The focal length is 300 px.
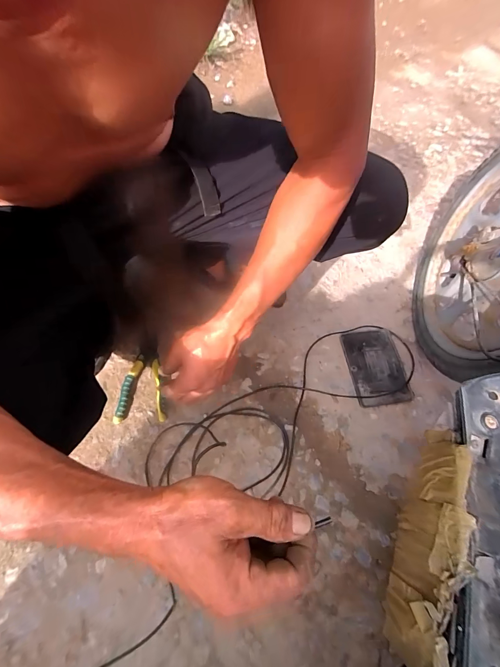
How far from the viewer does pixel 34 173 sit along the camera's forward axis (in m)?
0.27

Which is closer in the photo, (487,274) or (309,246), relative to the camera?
(309,246)

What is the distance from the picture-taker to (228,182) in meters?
0.41

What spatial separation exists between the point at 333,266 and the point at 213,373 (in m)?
0.52

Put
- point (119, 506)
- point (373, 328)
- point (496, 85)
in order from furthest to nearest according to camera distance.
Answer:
point (496, 85) > point (373, 328) > point (119, 506)

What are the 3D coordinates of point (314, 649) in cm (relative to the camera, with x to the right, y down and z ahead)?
(10.0, 48.5, 46.3)

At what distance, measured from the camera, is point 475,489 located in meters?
0.27

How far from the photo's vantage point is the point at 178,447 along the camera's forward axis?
0.57 metres

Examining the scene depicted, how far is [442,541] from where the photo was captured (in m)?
0.26

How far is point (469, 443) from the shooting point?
0.29 meters

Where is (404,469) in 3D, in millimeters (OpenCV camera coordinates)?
(295, 259, 576)

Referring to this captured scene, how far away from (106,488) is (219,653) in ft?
1.46

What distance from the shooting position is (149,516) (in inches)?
8.08

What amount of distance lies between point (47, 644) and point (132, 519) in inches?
18.27

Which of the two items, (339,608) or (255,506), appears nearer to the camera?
(255,506)

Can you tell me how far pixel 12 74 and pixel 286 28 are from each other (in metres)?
0.19

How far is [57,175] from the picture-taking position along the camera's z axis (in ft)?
0.94

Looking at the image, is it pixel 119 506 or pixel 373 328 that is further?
pixel 373 328

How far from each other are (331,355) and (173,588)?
506 millimetres

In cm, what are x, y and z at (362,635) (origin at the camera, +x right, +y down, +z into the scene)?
(17.6, 47.3, 47.2)

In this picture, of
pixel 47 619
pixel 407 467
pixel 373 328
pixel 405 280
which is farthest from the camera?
pixel 405 280

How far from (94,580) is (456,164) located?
1483mm

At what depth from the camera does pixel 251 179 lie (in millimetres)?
411
